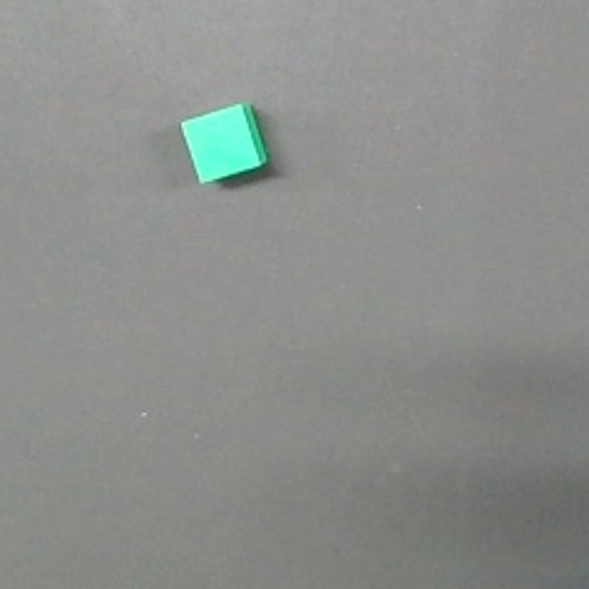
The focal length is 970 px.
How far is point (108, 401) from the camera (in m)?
0.595
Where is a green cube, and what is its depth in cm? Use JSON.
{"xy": [227, 145], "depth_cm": 52.8}
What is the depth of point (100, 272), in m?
0.578
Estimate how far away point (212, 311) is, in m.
0.581
